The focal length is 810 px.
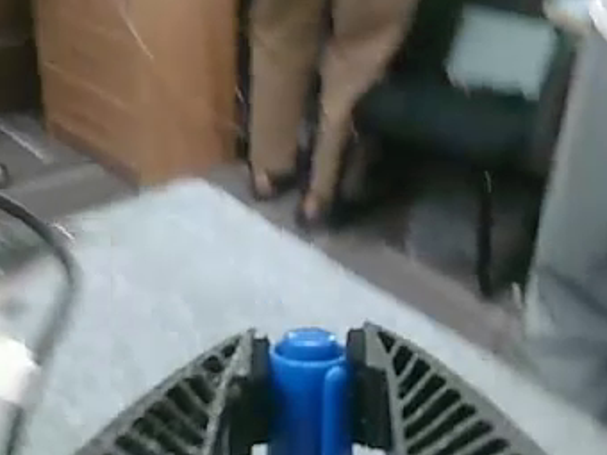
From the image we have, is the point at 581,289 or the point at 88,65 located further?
the point at 88,65

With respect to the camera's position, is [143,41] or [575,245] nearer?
[575,245]

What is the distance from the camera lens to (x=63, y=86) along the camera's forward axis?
6.794ft

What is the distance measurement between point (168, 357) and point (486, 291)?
1178 mm

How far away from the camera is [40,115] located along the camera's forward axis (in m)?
2.292

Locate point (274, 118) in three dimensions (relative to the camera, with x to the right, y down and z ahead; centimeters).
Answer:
(-6.8, -25.2, 187.6)

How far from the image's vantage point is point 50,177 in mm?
2010

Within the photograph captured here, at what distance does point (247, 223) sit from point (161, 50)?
3.868 feet

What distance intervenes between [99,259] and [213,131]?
1.395m

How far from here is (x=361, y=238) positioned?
181.9cm

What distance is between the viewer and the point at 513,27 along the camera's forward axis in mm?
1609

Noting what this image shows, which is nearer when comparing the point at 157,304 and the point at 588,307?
the point at 157,304

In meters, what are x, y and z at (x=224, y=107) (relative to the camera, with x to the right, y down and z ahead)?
(-0.196, -0.297, 2.021)

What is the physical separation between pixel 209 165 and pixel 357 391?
6.535 ft

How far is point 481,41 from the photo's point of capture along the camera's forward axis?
166.8 cm

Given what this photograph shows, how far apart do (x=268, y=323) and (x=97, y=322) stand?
123 mm

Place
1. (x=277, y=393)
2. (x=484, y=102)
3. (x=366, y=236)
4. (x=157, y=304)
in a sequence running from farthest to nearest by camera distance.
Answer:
(x=366, y=236)
(x=484, y=102)
(x=157, y=304)
(x=277, y=393)

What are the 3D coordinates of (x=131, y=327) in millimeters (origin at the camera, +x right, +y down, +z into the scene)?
(-124, 72, 598)

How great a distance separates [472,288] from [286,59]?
0.643 metres

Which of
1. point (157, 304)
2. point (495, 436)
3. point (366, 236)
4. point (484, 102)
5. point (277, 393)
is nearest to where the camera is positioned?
point (495, 436)

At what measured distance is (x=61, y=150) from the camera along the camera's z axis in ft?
6.994

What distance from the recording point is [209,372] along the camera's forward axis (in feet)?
0.384

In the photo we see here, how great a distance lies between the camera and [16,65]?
7.255ft
